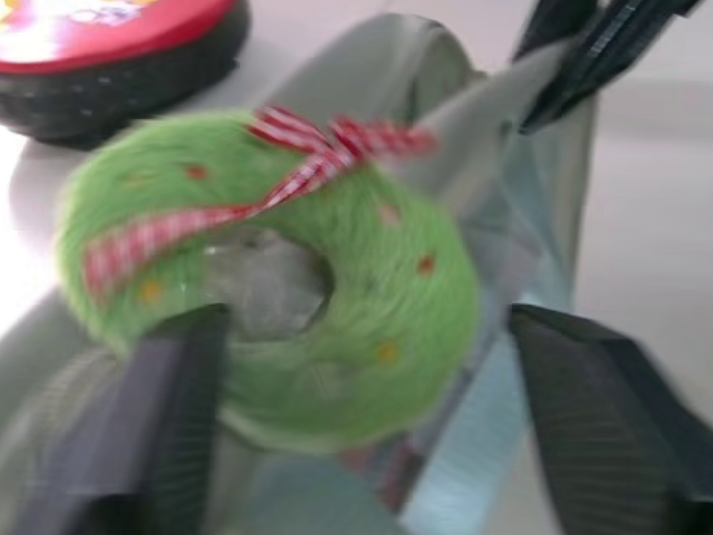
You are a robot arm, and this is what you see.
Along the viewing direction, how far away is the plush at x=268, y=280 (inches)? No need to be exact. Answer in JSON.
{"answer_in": 5}
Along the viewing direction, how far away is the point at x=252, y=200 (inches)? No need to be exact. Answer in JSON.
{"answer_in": 5}
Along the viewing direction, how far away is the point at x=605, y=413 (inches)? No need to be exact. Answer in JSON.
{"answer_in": 3}
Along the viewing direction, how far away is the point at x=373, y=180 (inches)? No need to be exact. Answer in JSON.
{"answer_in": 5}
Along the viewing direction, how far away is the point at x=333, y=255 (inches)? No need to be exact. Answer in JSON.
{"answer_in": 5}
